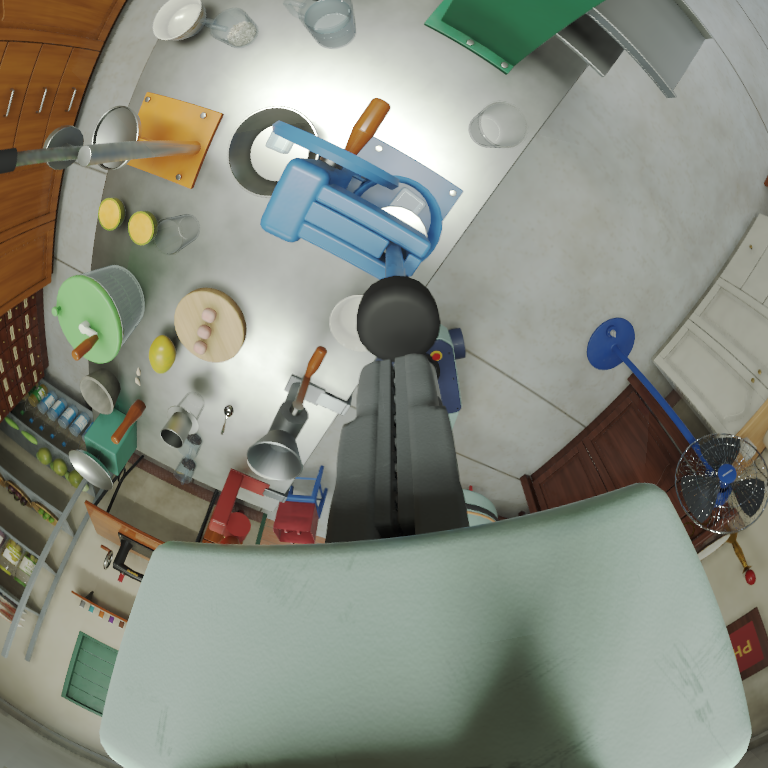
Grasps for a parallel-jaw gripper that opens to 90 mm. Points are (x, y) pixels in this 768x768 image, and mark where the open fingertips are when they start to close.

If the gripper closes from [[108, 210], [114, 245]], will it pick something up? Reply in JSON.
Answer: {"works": false, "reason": "finger_hits_object"}

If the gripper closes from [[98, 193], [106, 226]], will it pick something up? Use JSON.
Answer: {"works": false, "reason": "slips"}

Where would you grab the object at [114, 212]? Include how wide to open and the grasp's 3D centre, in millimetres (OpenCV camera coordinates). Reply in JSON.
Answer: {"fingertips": [[114, 192], [120, 230]], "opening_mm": 90, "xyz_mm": [-580, -376, 507]}

